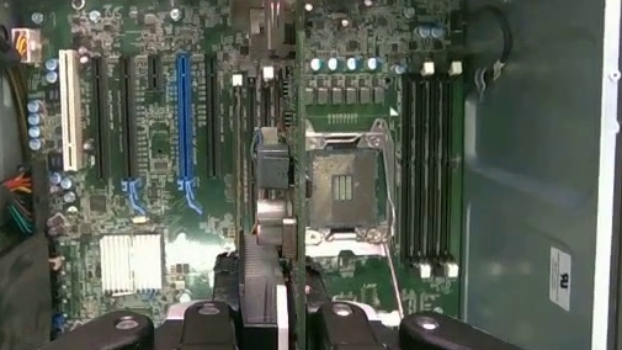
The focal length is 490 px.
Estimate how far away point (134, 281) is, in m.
0.358
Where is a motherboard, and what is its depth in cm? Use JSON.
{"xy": [154, 107], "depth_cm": 35.5}
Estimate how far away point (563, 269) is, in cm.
24.7
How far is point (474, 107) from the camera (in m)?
0.351
